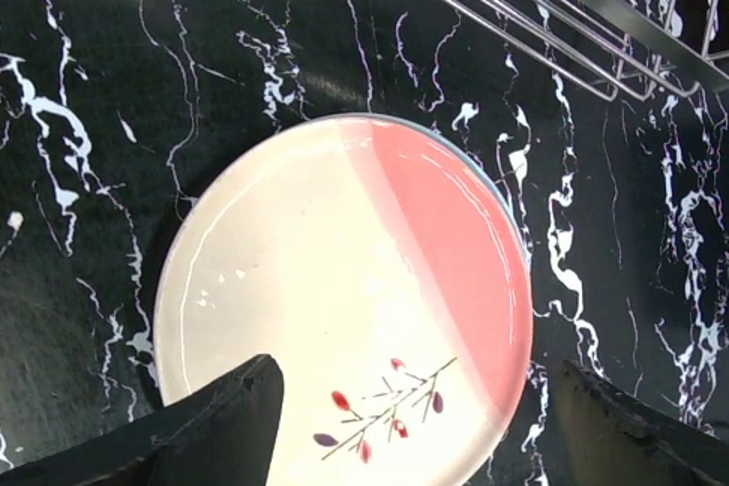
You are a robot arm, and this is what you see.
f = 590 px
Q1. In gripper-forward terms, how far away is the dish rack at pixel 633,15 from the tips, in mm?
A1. Around 190mm.

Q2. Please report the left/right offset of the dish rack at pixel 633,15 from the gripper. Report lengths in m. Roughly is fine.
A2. 0.09m right.

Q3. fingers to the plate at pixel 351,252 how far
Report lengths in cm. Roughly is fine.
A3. Around 16cm.

